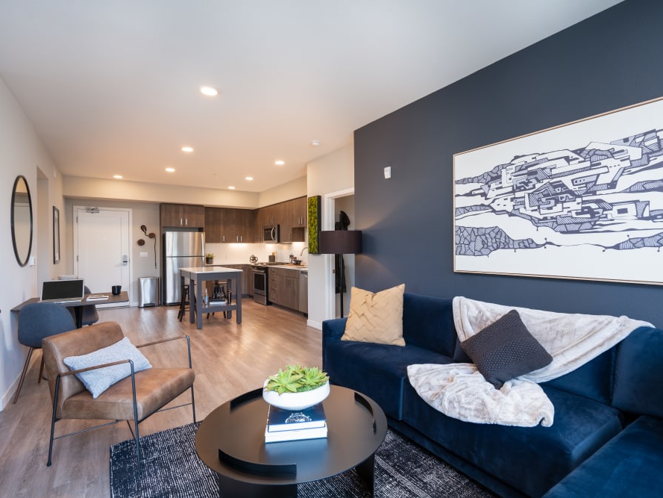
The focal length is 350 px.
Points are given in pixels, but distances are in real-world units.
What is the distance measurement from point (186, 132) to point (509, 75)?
355 cm

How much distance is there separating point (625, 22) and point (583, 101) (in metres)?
0.44

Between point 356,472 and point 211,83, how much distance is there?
3.12 meters

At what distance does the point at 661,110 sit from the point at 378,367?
224 centimetres

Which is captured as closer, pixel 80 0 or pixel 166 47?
pixel 80 0

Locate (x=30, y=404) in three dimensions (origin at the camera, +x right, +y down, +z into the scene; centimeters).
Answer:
(-243, 126, 298)

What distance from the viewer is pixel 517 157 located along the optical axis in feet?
8.36

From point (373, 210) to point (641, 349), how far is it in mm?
2770

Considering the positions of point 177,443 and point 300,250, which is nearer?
point 177,443

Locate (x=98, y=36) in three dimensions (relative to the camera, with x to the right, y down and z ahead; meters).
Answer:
(-1.55, -1.42, 2.44)

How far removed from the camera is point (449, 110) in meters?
3.10

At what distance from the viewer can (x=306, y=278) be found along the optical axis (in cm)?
631

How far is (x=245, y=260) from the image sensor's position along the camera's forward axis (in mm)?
9313

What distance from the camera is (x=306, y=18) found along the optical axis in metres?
2.21

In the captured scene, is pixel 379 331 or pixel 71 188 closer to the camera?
pixel 379 331

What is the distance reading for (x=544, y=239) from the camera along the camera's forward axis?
7.86 feet

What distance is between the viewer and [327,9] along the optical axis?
213cm

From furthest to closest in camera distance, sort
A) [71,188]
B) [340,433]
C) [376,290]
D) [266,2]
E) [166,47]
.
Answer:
1. [71,188]
2. [376,290]
3. [166,47]
4. [266,2]
5. [340,433]

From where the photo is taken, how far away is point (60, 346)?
83.3 inches

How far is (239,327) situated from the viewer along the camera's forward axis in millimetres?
5578

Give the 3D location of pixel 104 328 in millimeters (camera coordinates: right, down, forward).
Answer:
(-1571, 554, 2517)

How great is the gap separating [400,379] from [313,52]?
237cm

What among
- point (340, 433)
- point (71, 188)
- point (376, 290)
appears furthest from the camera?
point (71, 188)
